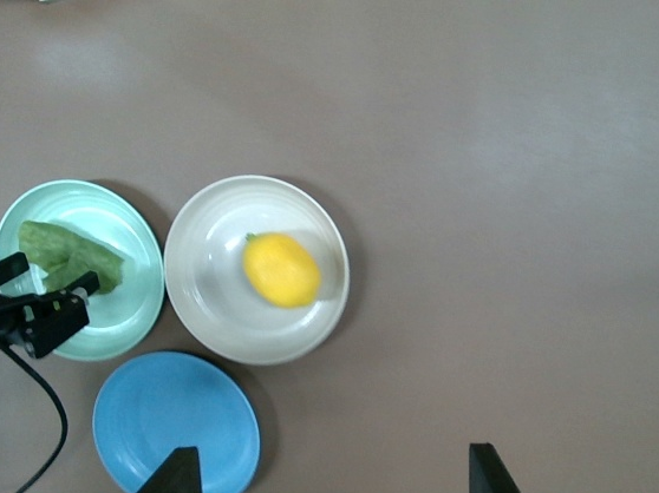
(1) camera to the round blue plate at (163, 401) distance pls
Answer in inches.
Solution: 20.2 inches
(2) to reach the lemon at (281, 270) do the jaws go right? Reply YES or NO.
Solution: NO
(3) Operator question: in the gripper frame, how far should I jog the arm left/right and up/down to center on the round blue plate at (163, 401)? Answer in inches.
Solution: left 8.5 inches, down 4.4 inches
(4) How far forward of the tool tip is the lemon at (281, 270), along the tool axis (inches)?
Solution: 10.8 inches
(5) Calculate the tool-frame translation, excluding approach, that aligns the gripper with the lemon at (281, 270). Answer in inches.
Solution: left 2.6 inches, up 1.7 inches
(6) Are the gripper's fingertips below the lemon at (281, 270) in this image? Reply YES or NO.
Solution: YES
